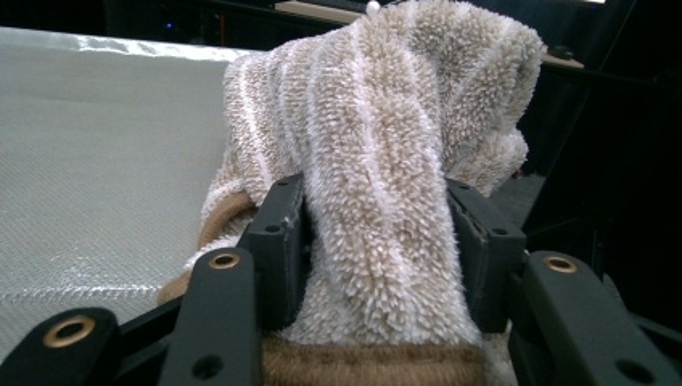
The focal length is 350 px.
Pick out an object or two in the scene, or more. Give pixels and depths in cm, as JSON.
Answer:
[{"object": "striped terry cloth", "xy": [386, 185], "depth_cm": 8.5}]

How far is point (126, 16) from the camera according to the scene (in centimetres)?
127.6

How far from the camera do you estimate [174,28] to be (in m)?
1.584

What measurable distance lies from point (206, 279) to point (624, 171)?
1.228 meters

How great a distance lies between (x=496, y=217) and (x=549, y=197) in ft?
4.177

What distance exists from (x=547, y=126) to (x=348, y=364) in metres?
2.093

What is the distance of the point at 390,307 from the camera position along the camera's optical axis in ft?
0.242

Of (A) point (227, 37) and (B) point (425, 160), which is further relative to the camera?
(A) point (227, 37)

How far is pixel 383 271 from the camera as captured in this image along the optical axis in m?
0.076

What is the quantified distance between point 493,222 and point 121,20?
62.29 inches

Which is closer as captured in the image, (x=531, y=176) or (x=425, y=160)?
(x=425, y=160)

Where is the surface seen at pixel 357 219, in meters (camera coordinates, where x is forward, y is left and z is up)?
(0.082, -0.004, -0.006)

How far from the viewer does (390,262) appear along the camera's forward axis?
0.077 metres

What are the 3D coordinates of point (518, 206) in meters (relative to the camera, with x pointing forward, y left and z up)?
(1.681, -0.861, -0.068)

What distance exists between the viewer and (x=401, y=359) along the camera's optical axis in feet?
0.234

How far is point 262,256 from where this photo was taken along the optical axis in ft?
0.251

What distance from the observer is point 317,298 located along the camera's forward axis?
0.266 ft

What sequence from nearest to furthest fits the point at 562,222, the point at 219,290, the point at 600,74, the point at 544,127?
the point at 219,290
the point at 600,74
the point at 562,222
the point at 544,127
